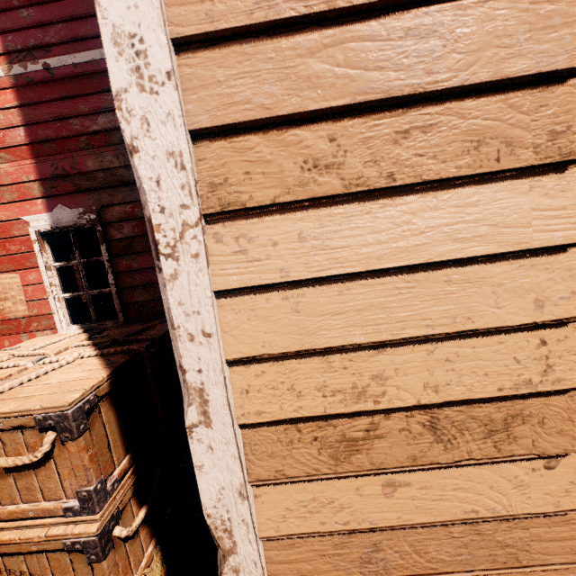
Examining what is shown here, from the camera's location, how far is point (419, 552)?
97 cm

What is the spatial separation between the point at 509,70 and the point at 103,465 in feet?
9.87

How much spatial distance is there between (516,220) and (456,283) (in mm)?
223

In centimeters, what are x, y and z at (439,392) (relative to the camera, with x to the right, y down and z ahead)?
(45, 31, 86)

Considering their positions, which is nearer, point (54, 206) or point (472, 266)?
point (472, 266)

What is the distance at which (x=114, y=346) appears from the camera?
9.72 ft

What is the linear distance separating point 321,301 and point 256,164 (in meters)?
0.42

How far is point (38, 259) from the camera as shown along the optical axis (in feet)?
12.4

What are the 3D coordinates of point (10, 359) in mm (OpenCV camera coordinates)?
(-2902, 748, 3010)

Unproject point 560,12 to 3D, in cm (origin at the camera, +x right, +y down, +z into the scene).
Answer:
(66, -67, 70)

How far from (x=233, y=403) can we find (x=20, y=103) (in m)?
4.78

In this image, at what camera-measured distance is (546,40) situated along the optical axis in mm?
701

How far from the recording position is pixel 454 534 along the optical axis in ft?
3.15

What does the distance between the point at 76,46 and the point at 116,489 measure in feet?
15.3

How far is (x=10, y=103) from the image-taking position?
11.4ft

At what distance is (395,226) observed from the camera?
790 millimetres

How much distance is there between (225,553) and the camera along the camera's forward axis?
97 centimetres

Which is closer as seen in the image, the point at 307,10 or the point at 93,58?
the point at 307,10

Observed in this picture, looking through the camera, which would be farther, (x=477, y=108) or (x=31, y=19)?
(x=31, y=19)

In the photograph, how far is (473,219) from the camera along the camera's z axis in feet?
2.56

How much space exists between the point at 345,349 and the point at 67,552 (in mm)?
2653
